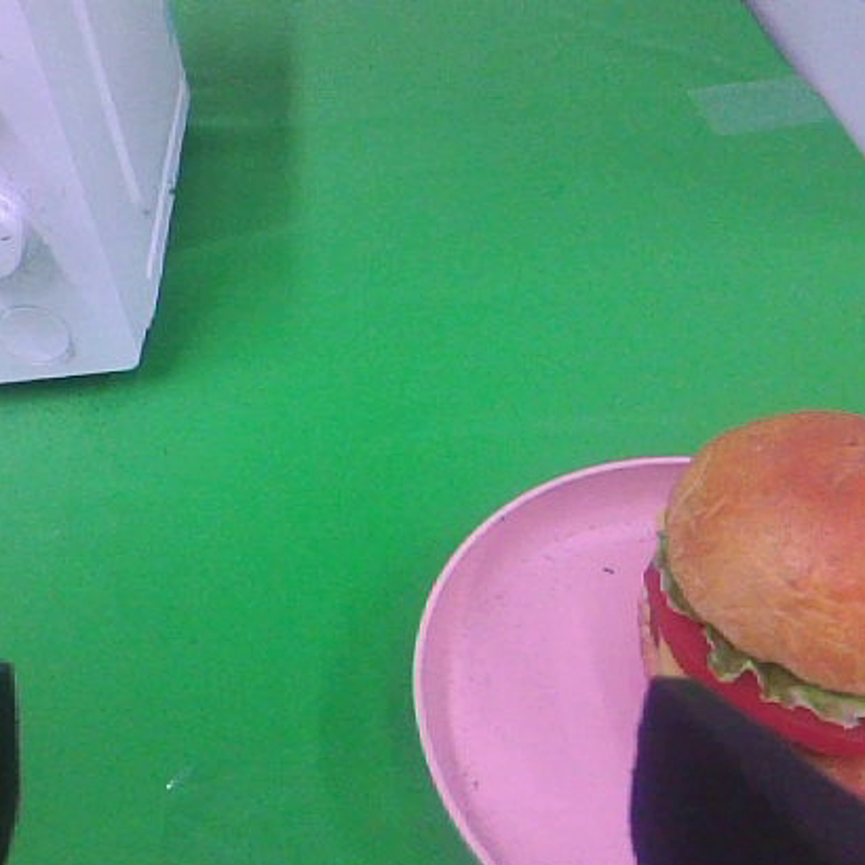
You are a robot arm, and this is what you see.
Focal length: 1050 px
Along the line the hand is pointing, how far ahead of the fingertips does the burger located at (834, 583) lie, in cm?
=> approx. 14.1 centimeters
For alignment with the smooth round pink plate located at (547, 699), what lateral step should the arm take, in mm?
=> 80 millimeters to the right
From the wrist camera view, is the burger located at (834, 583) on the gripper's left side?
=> nope
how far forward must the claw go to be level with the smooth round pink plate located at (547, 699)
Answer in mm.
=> approx. 220 millimeters
